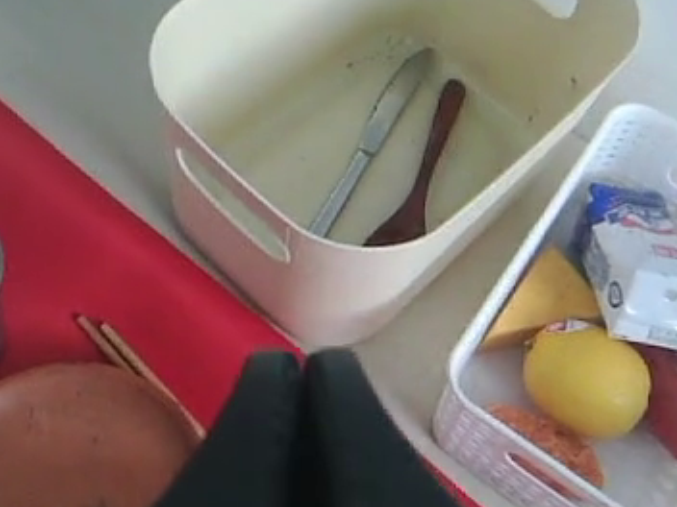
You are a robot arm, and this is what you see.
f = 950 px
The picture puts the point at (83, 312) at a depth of 0.534 meters.
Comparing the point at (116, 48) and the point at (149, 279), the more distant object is the point at (116, 48).
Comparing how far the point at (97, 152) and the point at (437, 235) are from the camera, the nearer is the point at (437, 235).
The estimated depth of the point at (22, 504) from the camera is 0.482 meters.
